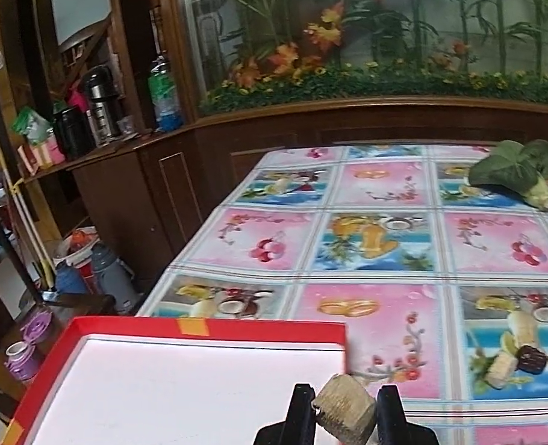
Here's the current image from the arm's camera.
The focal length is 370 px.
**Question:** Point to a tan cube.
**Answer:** <345, 419>

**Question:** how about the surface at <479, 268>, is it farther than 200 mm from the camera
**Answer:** Yes

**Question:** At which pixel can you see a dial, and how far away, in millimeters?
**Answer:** Not found

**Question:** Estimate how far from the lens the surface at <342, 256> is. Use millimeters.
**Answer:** 388 mm

